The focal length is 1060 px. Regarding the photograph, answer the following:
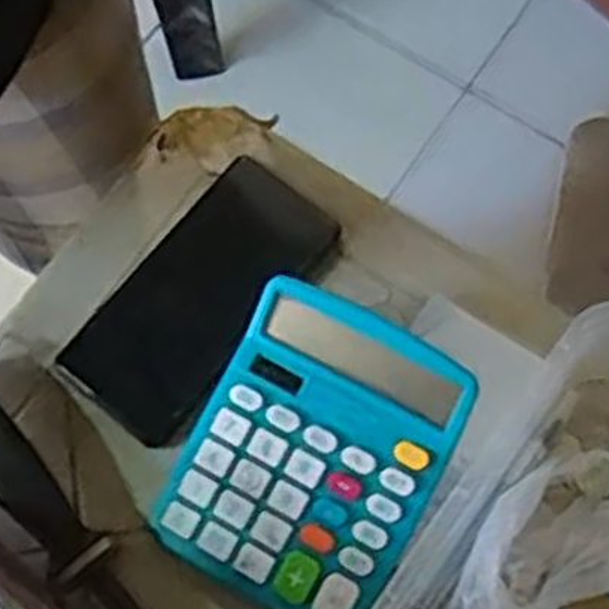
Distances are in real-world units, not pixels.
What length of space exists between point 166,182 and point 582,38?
84.6 centimetres

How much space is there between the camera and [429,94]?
1.362m

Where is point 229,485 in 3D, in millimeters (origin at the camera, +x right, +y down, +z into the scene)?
(-36, 88, 526)

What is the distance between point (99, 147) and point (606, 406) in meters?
0.355

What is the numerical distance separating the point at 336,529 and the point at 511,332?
134 millimetres

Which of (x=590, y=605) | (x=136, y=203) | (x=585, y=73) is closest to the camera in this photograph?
(x=590, y=605)

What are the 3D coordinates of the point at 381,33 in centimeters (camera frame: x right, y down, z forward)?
(10.1, -35.7, 139.0)

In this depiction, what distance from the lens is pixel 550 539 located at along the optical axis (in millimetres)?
512

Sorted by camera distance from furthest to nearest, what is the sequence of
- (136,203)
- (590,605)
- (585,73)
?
(585,73) > (136,203) > (590,605)

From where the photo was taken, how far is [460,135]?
1.346 m

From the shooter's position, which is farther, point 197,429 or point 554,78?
point 554,78

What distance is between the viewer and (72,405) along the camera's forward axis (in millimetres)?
568

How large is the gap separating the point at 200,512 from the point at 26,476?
8.7 cm

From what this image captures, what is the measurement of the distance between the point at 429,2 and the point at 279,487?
1.005 m

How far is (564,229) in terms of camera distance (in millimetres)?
1287

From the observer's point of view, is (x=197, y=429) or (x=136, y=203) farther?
(x=136, y=203)

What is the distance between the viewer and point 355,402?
0.517 metres

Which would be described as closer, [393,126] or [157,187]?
[157,187]

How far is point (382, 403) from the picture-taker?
0.514m

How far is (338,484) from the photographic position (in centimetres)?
51.3

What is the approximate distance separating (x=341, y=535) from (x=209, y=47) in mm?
975

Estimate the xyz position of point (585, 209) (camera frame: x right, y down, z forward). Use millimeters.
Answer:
(345, -116, 1278)

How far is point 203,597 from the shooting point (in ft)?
1.751
